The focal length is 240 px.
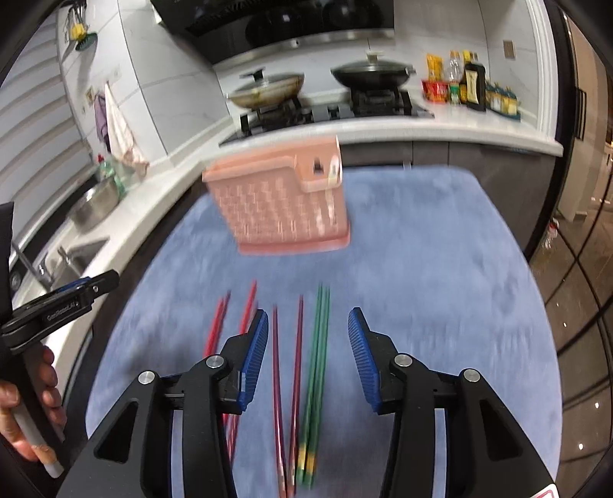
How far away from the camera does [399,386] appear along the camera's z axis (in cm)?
6.6

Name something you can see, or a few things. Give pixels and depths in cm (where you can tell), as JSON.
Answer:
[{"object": "pale spoon", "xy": [332, 172]}, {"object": "blue cloth", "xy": [422, 268], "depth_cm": 28.9}, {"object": "pink slotted utensil holder", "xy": [282, 207], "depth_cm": 30.7}]

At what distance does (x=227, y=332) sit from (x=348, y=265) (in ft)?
0.611

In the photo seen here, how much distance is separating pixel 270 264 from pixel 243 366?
0.284 metres

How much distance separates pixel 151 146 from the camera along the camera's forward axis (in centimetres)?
67.1

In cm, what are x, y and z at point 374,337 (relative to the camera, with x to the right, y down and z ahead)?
(2.7, 3.3, 9.2)

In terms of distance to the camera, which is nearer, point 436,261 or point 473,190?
point 436,261

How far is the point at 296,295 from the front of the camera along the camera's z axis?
0.306 metres

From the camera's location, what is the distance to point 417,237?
12.87 inches

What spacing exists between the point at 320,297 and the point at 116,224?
64.0 cm

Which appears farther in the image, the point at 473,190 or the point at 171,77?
the point at 171,77

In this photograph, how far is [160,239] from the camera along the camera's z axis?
0.547 meters

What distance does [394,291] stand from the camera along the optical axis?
276mm

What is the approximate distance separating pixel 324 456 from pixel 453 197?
445 mm

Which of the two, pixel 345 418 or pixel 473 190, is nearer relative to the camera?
pixel 345 418

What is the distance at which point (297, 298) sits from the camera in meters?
0.302

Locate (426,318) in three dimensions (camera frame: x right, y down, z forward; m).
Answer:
(0.135, 0.070, 0.240)

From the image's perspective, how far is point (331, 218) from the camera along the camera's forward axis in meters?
0.318
